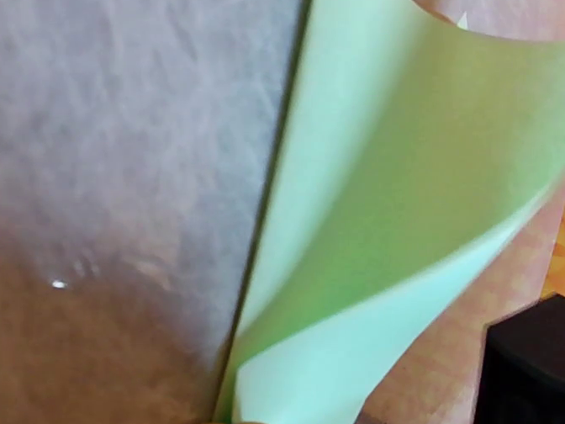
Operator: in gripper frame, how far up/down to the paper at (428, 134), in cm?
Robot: 4.1cm up
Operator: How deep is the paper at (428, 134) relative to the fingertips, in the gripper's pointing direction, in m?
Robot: 0.026m
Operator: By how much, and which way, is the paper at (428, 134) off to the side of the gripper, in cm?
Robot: 4.6cm to the right
